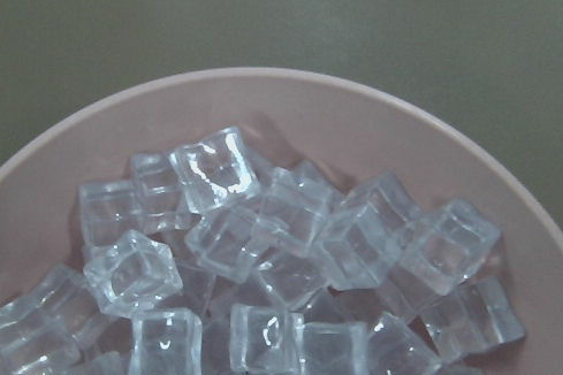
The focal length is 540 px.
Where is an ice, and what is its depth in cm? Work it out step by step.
Location: (261, 338)
Edges: (263, 307), (263, 374)
Span in the image = 374 - 307 = 67 px
True span ≈ 2.2 cm
Depth = focal length × true span / span in the image = 540 × 2.2 / 67 = 17.7 cm
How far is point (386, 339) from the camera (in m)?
0.188
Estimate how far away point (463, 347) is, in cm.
18.5
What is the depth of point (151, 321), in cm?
18.2
